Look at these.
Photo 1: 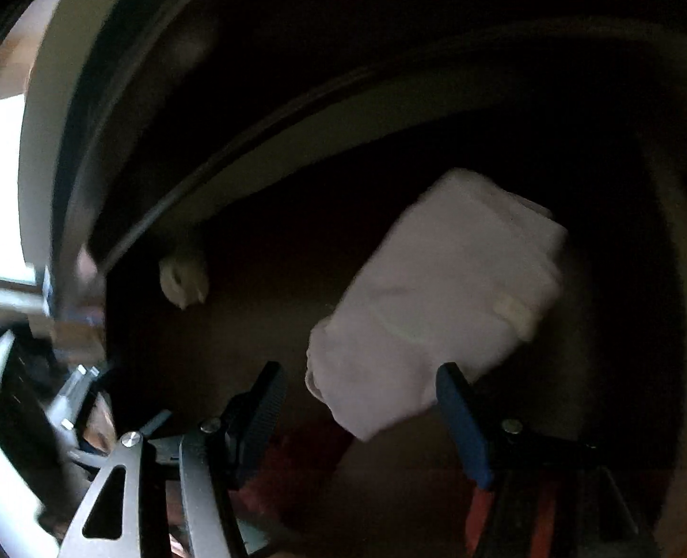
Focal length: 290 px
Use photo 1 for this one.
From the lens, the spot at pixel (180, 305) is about 247mm away.
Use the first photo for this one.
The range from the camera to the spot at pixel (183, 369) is 251mm.
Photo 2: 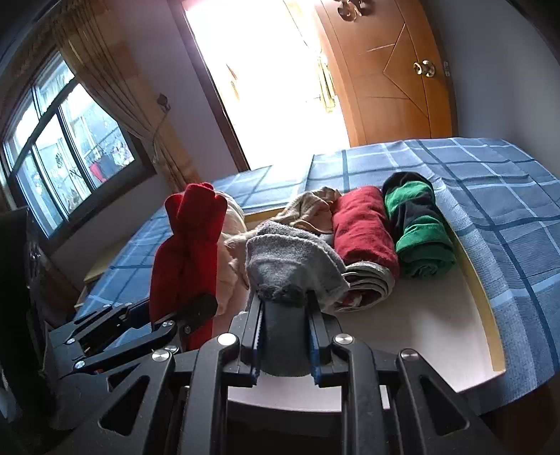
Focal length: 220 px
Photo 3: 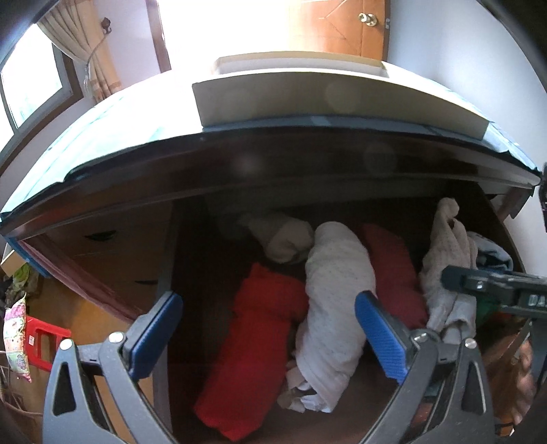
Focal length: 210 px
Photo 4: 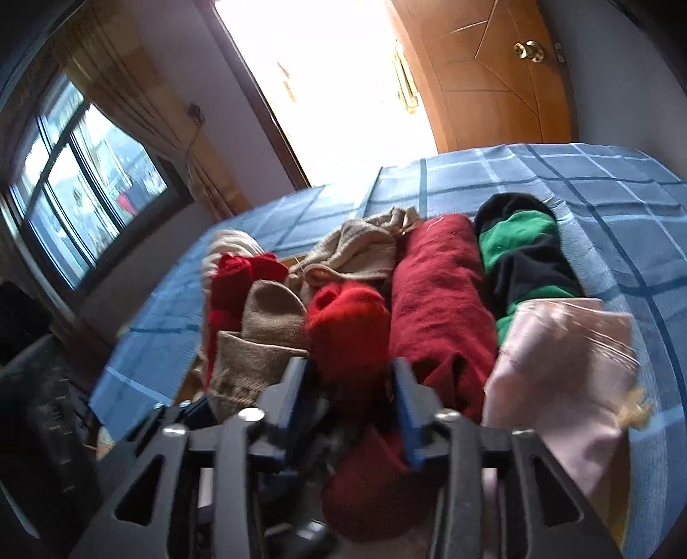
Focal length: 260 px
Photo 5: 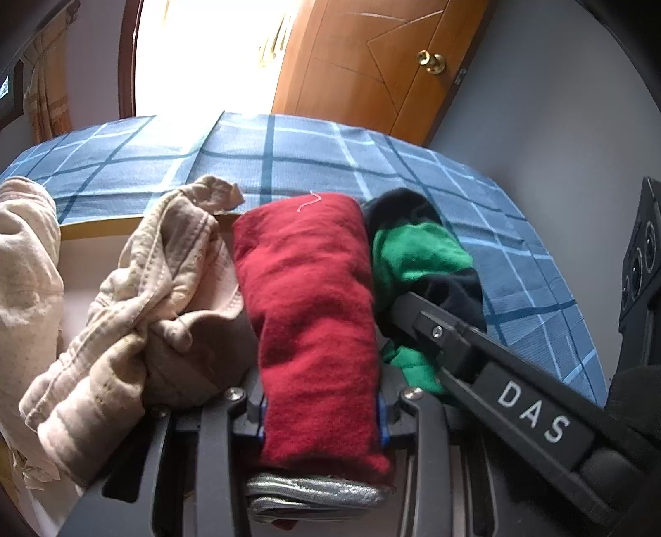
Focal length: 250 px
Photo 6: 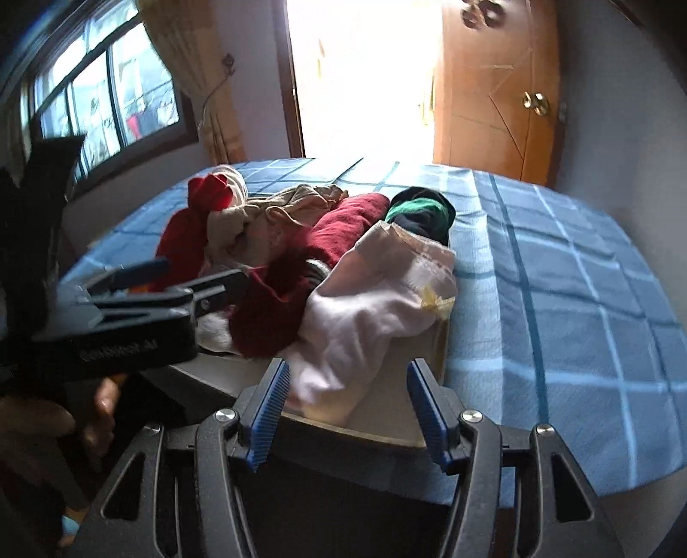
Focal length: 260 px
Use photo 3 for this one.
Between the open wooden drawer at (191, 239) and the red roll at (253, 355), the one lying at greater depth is the open wooden drawer.
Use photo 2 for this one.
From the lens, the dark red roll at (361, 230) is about 201mm away.
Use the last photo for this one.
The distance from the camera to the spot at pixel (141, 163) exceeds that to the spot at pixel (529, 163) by 627mm.
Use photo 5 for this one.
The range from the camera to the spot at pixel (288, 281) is 95mm.
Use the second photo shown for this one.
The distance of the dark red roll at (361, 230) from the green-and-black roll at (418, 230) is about 57mm.
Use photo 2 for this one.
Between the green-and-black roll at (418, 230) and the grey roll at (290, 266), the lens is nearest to the grey roll.
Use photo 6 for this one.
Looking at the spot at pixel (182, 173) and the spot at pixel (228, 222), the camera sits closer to the spot at pixel (228, 222).
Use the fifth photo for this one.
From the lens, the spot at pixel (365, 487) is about 61mm away.
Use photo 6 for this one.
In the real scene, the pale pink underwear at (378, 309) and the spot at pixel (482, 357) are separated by 95mm, point to point.
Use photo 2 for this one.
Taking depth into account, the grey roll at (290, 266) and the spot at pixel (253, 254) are 22mm apart.
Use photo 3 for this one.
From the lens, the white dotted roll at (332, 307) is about 157mm away.
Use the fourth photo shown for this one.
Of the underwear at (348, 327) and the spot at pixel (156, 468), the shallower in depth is the spot at pixel (156, 468).
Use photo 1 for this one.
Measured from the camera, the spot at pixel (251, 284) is 212mm away.
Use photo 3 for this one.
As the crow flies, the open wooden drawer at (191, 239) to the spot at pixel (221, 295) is 69mm.
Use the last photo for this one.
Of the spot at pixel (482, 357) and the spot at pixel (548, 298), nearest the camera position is the spot at pixel (482, 357).
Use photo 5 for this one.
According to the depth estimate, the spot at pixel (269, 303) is 91mm from the camera.
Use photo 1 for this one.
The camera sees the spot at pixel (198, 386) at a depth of 234mm.
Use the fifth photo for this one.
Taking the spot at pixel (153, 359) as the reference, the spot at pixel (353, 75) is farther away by 658mm.
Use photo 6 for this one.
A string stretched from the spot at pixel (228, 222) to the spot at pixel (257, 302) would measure 127mm.
